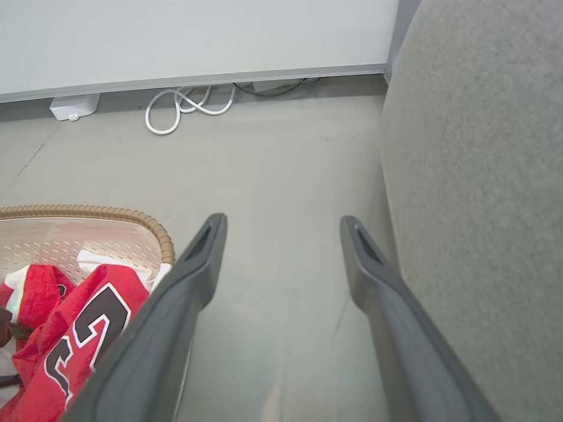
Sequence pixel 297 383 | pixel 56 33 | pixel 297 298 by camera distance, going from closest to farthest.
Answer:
pixel 297 383
pixel 297 298
pixel 56 33

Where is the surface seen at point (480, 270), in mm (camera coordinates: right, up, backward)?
(98, -29, -138)

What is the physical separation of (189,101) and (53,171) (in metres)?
0.304

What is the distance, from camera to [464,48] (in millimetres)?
169

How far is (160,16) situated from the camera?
19.11 inches

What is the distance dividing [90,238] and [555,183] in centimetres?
38.0

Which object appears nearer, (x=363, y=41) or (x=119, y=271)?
(x=119, y=271)

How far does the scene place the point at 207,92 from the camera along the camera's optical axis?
0.656 metres

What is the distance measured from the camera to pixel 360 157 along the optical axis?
0.516m

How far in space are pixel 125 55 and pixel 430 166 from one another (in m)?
0.590

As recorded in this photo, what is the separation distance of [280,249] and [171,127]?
14.67 inches

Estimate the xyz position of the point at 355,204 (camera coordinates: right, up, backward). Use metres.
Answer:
(0.117, 0.011, -0.458)

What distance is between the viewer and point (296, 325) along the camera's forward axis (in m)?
0.359

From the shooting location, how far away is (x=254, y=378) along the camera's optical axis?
0.328 m

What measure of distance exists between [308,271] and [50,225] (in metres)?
0.307

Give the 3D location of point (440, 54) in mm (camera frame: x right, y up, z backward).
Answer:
(112, 111, -196)

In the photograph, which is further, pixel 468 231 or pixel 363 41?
pixel 363 41

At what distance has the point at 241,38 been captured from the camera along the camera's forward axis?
516 millimetres

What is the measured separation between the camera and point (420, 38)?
0.779ft

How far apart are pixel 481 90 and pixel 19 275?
0.502m

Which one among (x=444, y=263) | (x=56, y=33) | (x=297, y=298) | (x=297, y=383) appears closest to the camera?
(x=444, y=263)

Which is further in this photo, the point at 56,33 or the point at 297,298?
the point at 56,33

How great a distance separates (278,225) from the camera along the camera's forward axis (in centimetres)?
44.7
